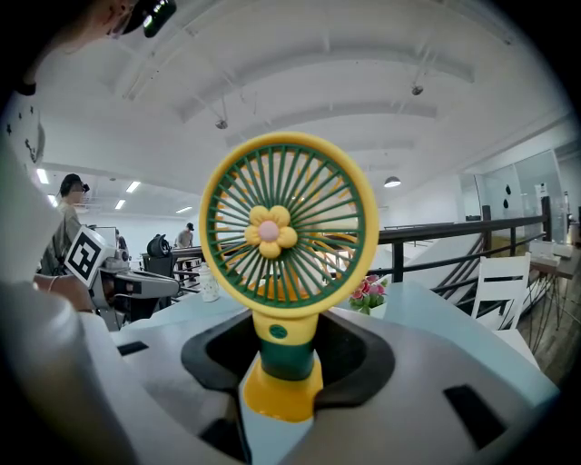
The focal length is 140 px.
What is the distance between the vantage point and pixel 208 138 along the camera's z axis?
8.256ft

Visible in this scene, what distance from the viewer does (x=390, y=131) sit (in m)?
2.632

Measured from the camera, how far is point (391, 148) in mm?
3234

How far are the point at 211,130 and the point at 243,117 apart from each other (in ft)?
2.559

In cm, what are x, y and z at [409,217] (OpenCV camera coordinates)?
(419.1, -69.4, 389.3)

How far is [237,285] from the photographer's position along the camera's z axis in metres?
0.068

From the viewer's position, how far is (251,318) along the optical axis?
77 millimetres

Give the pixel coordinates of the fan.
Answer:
(289, 217)

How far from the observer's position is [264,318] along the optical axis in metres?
0.067

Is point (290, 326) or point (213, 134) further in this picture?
point (213, 134)

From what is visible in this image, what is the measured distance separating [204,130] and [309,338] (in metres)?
3.714

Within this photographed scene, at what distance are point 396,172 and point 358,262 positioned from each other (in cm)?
637.8

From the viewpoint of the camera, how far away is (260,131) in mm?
2759

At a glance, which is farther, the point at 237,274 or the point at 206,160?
the point at 206,160

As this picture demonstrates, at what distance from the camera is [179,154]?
1915 mm

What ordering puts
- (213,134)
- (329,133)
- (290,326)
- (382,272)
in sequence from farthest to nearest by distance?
(329,133), (213,134), (382,272), (290,326)

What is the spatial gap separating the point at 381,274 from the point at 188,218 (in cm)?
666.6

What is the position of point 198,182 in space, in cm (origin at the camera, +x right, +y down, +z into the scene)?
(-191.1, -114.9, 243.2)
